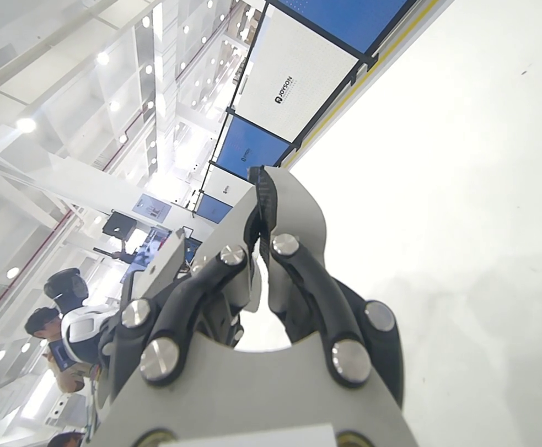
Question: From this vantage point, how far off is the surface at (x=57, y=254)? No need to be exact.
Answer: 4.9 m

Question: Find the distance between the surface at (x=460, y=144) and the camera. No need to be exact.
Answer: 0.2 m

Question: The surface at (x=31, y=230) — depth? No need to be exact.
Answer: 4.4 m

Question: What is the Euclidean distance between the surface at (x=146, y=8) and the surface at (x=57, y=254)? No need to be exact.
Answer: 4.6 m

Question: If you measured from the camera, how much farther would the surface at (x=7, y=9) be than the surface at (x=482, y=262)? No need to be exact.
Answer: 2.2 m

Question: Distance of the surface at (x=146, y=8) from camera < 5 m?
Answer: yes

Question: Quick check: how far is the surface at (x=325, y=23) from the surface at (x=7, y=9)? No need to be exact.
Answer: 3.7 m

